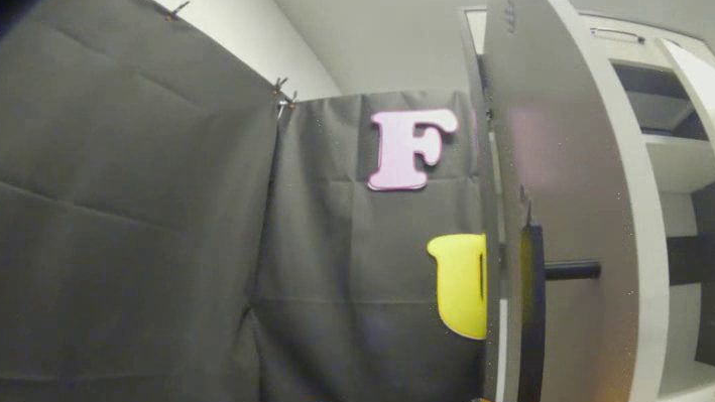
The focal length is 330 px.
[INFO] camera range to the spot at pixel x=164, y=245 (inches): 20.3
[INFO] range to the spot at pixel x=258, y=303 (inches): 26.4
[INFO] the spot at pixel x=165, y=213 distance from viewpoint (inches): 20.8
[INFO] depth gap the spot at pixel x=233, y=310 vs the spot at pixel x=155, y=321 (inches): 6.7
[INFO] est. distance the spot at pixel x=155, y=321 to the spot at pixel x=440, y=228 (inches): 22.8
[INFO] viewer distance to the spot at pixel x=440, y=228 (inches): 24.2
